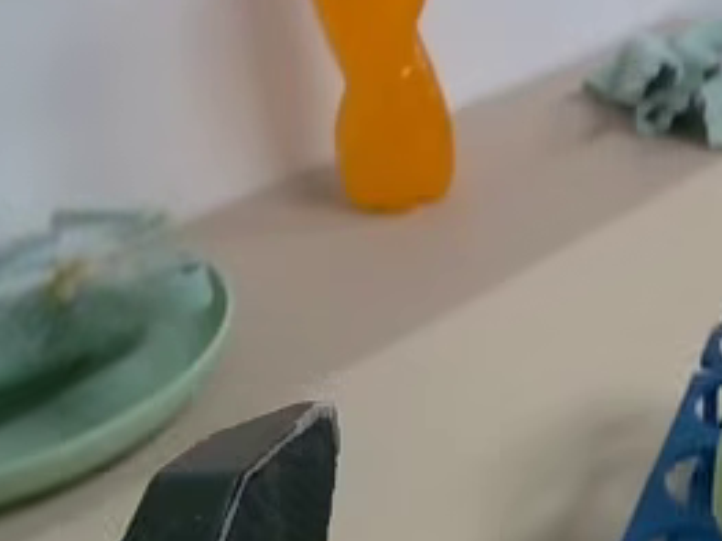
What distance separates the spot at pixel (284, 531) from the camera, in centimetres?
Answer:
Approximately 8.4 centimetres
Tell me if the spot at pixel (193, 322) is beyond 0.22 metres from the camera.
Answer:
Yes
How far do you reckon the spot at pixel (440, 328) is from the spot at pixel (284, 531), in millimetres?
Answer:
Approximately 379 millimetres
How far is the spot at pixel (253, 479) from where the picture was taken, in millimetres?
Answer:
Approximately 79 millimetres
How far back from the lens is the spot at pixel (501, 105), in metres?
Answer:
Approximately 0.728 metres
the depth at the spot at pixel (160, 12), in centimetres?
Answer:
Approximately 57.5 centimetres
